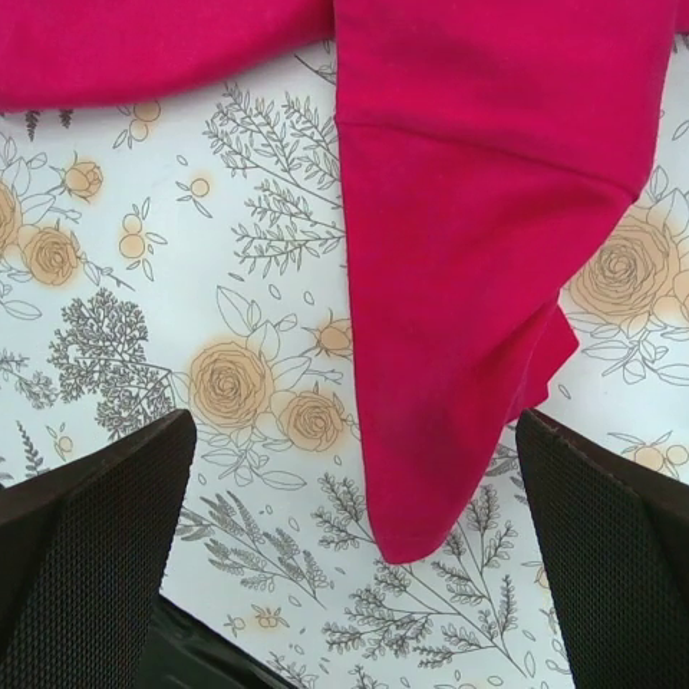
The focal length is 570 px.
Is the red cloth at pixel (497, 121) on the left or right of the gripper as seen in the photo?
Right, as far as I can tell.
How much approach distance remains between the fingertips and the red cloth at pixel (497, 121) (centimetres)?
Close to 9.5 centimetres.
